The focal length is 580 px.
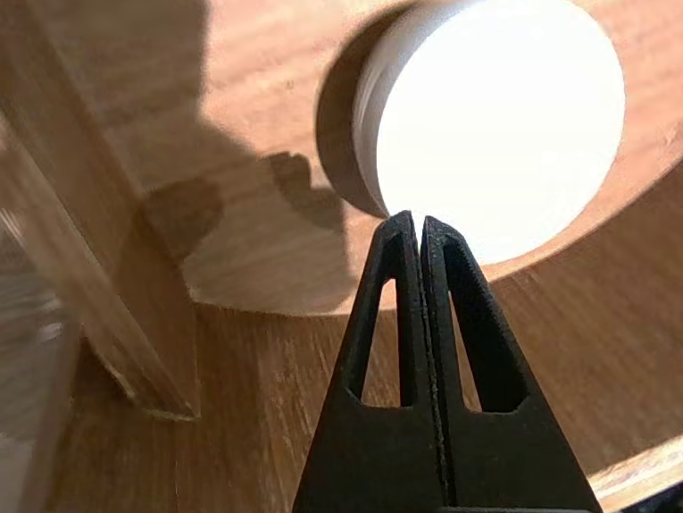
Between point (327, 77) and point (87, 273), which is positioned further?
point (327, 77)

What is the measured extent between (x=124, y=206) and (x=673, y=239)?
0.210 metres

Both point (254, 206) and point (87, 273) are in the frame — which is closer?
point (87, 273)

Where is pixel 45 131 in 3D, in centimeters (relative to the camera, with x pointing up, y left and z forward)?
(3.0, 7.2, 14.5)

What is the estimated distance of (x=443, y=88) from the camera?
0.168 metres

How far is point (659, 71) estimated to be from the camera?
0.231 meters

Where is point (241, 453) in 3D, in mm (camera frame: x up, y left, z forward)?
(-60, 30, 180)

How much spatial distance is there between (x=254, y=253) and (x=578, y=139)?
0.405 feet

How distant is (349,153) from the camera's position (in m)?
0.217

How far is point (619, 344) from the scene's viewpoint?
0.212 m

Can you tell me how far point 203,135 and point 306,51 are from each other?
0.148ft

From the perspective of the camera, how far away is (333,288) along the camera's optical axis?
0.799 feet

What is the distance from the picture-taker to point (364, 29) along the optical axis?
0.643 ft

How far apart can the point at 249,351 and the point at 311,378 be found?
2.5cm

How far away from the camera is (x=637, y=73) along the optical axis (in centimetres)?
22.9

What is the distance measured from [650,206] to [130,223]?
212mm

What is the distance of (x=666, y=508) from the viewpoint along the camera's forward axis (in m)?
0.327

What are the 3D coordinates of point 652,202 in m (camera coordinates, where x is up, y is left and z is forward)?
(0.024, -0.138, 0.251)

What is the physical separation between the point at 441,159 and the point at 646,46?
114mm

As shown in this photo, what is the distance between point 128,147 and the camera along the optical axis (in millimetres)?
197
